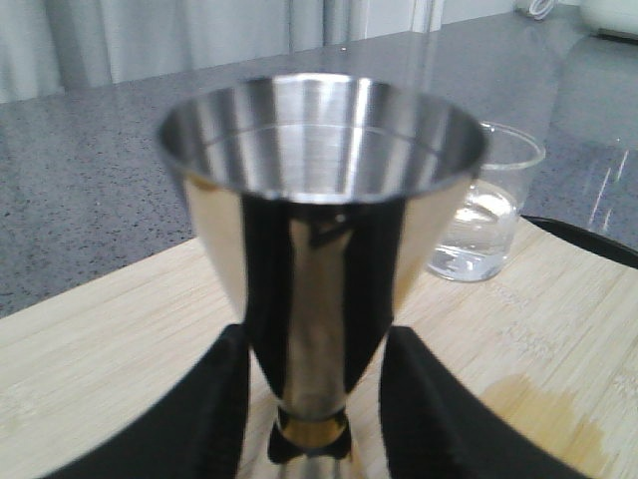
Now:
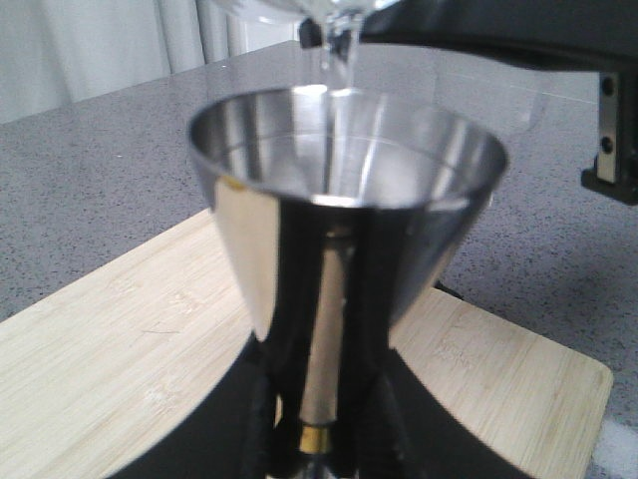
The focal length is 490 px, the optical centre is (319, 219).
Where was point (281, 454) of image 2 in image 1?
on the gripper
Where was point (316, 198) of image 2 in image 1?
moved
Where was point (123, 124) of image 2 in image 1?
hidden
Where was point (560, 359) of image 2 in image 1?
out of view
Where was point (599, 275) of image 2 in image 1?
out of view
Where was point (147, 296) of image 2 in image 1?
hidden
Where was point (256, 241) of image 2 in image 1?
moved
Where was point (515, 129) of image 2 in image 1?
out of view
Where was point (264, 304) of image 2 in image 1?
moved
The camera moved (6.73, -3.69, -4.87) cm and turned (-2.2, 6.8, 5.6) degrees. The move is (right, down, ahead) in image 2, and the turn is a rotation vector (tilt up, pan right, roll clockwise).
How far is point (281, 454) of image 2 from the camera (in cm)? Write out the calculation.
Match in image 1: it moves with the camera, so can't triangulate
Depth by eye ≈ 6.6 cm
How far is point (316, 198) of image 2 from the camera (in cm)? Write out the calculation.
Match in image 1: it moved, so can't triangulate
Depth by eye ≈ 6.2 cm
